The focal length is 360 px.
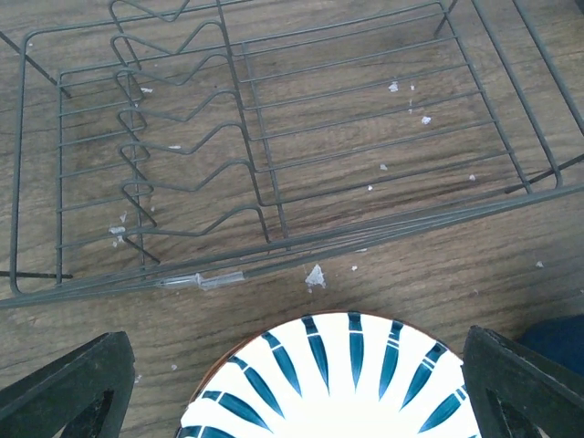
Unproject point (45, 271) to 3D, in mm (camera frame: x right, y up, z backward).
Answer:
(-198, -39, -280)

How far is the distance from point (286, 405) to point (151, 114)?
265mm

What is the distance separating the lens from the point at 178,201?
298 mm

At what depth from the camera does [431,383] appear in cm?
21.4

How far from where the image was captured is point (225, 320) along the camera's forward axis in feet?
0.878

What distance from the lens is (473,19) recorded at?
14.09 inches

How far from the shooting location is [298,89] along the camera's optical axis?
333 mm

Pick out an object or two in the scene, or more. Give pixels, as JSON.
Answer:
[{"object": "rack", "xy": [411, 227]}]

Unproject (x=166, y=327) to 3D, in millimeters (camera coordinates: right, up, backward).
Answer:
(-97, -79, -266)

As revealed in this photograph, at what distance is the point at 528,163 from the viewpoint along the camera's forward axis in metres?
0.307

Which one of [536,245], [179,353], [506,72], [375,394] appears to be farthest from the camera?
[506,72]

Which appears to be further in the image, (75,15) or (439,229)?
(75,15)

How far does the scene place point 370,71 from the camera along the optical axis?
0.338 metres

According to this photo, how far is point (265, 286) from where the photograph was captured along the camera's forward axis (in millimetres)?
275

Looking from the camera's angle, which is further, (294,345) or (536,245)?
(536,245)

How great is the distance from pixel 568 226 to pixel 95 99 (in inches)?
16.90

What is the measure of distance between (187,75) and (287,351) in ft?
0.880

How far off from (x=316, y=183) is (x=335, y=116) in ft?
0.228
